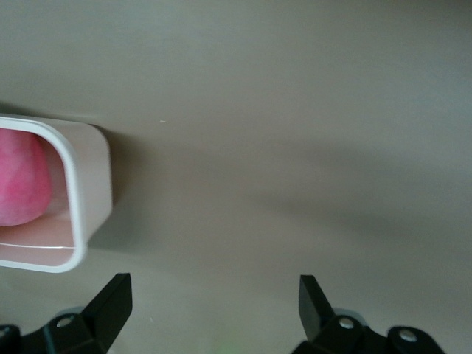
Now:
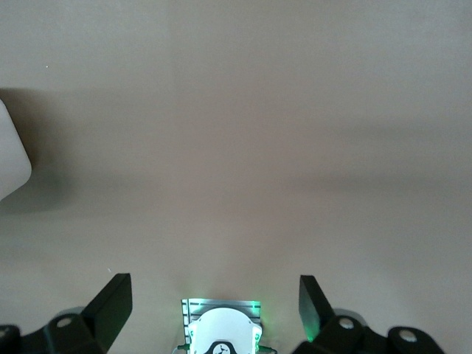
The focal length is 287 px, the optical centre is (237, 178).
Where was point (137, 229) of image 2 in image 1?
[198, 288]
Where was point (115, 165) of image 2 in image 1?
[199, 224]
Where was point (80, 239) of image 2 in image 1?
[134, 283]
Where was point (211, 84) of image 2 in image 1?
[324, 175]
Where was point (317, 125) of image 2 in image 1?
[414, 236]
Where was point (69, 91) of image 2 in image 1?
[179, 146]
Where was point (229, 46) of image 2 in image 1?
[355, 146]
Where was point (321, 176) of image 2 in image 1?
[401, 282]
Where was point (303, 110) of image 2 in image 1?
[406, 219]
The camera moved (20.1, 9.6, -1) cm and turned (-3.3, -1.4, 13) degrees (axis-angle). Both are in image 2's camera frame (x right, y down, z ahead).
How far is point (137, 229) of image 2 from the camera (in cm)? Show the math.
In image 1: (198, 288)
Lens distortion: small
With the camera's turn undone = (198, 288) rotated by (3.3, 1.4, -13) degrees = (229, 274)
Shift in x = 229 - 137 = 92 px
Pixels from centre = 229 - 237 = -8 px
Depth = (focal length * move right - pixels from centre * move ahead) / shift = (287 * 20.1 - (-8) * (-1)) / 92 = (5768.7 - 8) / 92 = 5760.7 / 92 = 62.6 cm
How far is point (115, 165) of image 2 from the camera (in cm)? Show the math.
In image 1: (199, 224)
Lens distortion: small
With the camera's turn undone = (199, 224) rotated by (3.3, 1.4, -13) degrees = (216, 214)
Shift in x = 216 - 115 = 101 px
Pixels from centre = 216 - 237 = -21 px
Depth = (focal length * move right - pixels from centre * move ahead) / shift = (287 * 20.1 - (-21) * (-1)) / 101 = (5768.7 - 21) / 101 = 5747.7 / 101 = 56.9 cm
